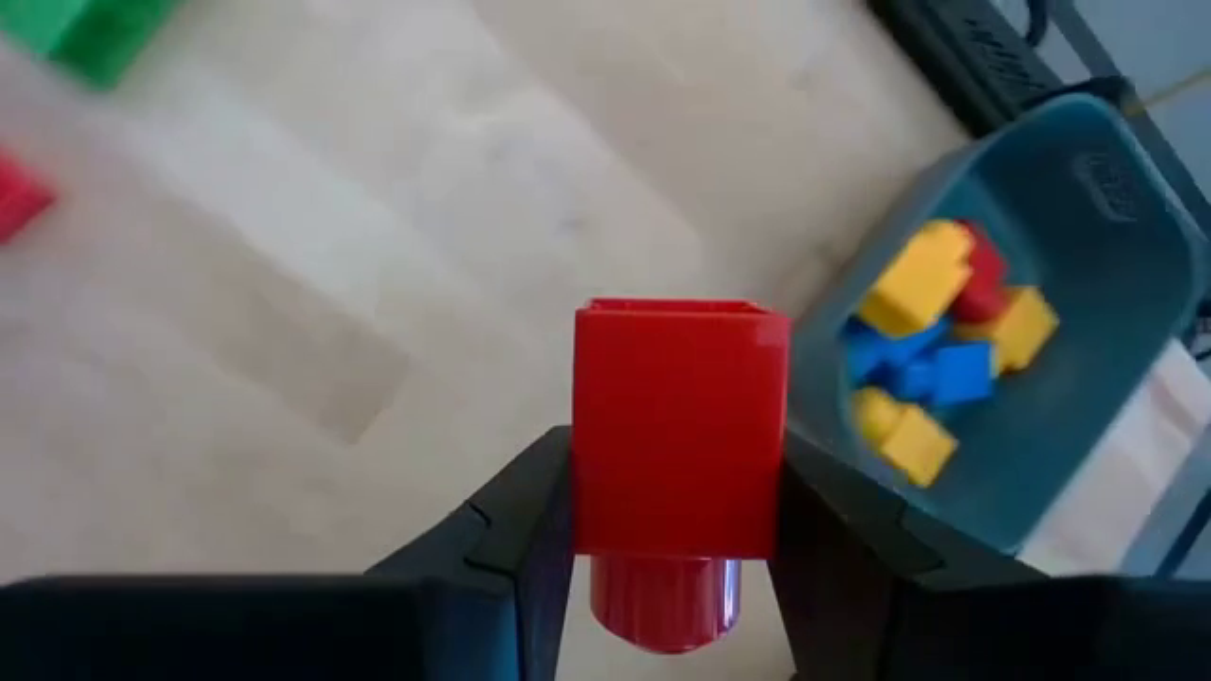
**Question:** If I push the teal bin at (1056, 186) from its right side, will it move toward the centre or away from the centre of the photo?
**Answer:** toward the centre

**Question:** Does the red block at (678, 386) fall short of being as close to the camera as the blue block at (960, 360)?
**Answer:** no

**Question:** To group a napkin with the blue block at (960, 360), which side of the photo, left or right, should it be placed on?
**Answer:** right

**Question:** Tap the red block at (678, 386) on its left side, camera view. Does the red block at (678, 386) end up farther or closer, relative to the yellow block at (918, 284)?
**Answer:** closer

